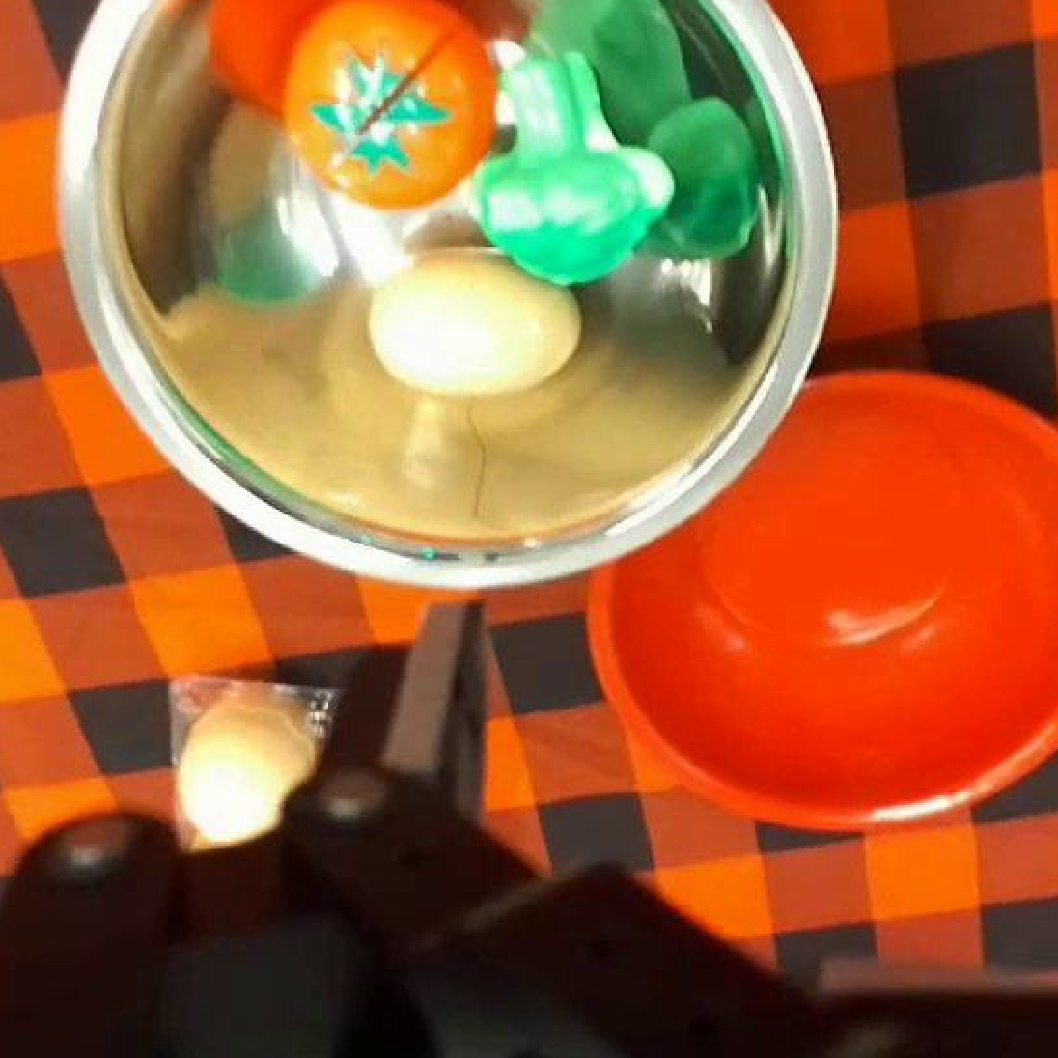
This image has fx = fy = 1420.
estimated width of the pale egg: 45 millimetres.
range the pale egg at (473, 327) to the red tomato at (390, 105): 72 millimetres.
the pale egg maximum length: 64 millimetres.
